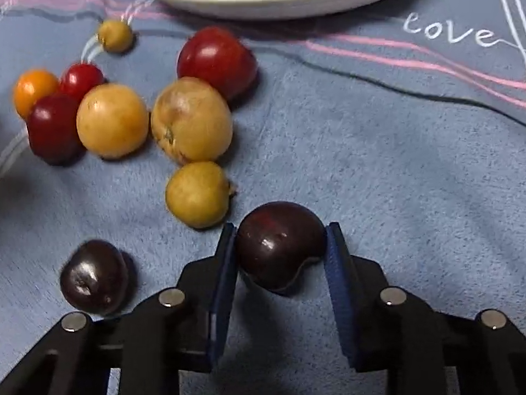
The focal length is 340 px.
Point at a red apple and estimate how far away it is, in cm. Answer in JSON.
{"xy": [213, 55], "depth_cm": 15.4}
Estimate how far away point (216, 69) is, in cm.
15.4
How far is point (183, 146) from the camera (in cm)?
13.7
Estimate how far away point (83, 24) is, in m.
0.25
